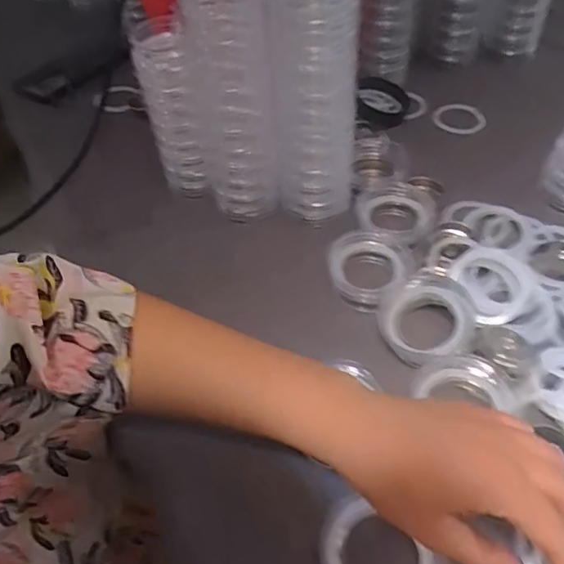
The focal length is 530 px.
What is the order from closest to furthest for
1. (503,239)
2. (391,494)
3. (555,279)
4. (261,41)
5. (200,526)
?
(391,494)
(200,526)
(261,41)
(555,279)
(503,239)

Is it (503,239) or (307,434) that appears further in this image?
(503,239)

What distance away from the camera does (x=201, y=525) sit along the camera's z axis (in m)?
0.333

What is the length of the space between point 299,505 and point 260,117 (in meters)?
0.291

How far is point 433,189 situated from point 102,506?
440 millimetres

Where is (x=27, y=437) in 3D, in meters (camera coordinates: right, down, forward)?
(-0.163, 0.099, 0.347)

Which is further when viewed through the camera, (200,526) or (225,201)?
(225,201)

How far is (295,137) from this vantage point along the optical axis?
0.448 metres

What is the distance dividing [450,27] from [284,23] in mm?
403

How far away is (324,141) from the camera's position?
0.450m

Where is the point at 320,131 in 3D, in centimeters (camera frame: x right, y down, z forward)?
(3.2, -12.7, 44.1)

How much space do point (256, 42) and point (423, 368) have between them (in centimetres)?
27.0

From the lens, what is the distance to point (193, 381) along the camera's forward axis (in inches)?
11.09

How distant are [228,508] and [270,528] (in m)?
0.029

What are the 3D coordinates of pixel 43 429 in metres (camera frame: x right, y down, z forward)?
(-0.154, 0.095, 0.350)

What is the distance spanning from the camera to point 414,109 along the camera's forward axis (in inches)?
25.37

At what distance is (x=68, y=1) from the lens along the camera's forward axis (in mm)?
918

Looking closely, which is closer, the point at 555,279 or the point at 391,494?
the point at 391,494

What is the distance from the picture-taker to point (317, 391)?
0.281m

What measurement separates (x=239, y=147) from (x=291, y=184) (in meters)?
0.057

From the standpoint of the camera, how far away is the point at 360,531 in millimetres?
328

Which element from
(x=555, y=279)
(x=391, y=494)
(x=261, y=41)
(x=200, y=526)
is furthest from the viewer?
(x=555, y=279)

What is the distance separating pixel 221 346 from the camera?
0.977 ft
